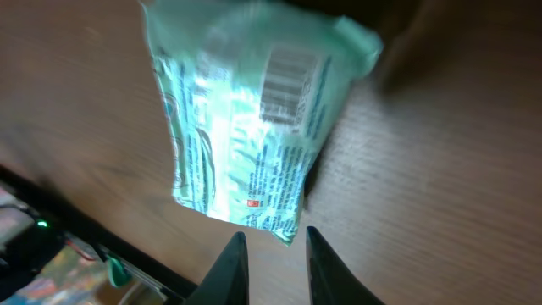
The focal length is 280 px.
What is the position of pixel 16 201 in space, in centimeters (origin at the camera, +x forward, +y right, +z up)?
(49.5, -45.8, -9.1)

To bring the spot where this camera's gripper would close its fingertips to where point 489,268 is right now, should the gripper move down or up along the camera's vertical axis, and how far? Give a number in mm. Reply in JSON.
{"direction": "down", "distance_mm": 19}

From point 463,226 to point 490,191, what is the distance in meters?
0.023

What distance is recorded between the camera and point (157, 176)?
0.234 meters

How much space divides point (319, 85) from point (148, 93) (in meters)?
0.130

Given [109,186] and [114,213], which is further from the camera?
[114,213]

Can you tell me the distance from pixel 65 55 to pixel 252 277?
0.789ft

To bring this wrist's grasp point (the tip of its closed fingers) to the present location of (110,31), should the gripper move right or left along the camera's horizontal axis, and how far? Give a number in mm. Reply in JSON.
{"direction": "left", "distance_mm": 89}

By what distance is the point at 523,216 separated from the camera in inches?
4.08

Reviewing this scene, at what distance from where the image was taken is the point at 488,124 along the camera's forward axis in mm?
91

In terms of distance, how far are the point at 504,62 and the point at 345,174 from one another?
0.073m

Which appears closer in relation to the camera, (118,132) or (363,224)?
(363,224)

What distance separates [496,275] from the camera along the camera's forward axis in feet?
0.409

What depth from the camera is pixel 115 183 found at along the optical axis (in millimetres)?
295

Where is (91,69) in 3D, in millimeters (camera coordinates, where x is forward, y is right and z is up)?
(186, -121, 56)

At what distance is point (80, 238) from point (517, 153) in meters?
0.538

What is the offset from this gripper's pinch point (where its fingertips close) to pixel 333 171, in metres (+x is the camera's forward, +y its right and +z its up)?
(0.041, 0.032, 0.025)

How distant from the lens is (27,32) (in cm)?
19.7

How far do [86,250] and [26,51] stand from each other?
0.359 metres

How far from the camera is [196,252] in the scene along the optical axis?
299mm

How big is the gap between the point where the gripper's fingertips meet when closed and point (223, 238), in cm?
15.8

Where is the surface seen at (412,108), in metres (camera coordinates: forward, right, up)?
(0.100, 0.053, 0.015)

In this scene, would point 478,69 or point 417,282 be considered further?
point 417,282

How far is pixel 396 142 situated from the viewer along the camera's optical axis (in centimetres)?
11.1

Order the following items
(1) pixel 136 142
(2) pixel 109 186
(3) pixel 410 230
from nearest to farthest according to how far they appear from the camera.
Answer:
(3) pixel 410 230
(1) pixel 136 142
(2) pixel 109 186

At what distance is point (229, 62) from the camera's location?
0.078 meters

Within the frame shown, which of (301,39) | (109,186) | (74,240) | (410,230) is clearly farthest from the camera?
(74,240)
